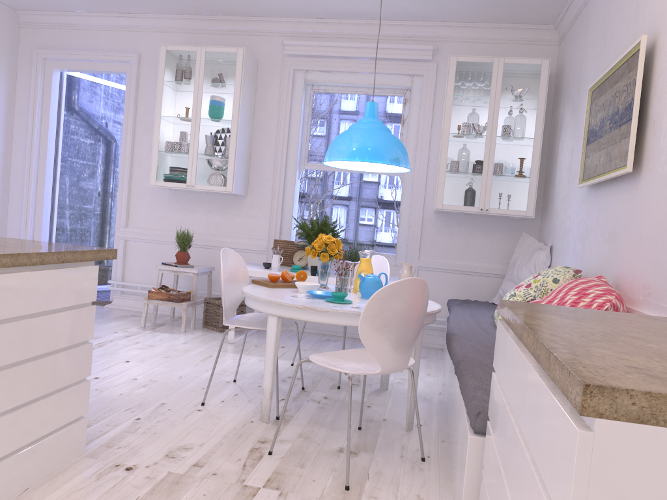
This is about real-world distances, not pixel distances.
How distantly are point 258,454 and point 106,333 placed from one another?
103 inches

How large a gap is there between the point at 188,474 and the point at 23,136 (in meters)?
5.04

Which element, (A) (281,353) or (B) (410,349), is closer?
(B) (410,349)

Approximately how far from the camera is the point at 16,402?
1957mm

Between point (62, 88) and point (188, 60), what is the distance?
72.2 inches

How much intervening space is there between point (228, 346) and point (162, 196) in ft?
6.47

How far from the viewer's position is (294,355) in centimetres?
448

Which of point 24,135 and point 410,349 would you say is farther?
point 24,135

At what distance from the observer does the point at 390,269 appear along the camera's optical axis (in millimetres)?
5385

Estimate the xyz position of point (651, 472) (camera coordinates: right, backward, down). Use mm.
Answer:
(425, -771, 298)

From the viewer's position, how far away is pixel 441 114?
5.27m

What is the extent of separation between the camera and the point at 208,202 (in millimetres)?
5681

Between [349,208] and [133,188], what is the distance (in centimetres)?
375

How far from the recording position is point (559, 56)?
16.5ft

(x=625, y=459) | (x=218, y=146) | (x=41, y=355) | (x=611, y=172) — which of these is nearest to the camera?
(x=625, y=459)

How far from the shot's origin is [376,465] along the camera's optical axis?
2525mm

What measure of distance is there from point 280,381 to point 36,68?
175 inches

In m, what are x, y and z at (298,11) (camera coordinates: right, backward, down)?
(-0.32, -5.23, -2.16)

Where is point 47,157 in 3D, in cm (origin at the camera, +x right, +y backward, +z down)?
(-299, -603, -96)

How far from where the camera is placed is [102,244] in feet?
22.2

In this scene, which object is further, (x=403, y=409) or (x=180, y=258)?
(x=180, y=258)

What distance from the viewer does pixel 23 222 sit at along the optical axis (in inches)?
236

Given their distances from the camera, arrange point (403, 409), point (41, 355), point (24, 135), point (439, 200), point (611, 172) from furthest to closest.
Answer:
point (24, 135) > point (439, 200) > point (403, 409) > point (611, 172) > point (41, 355)
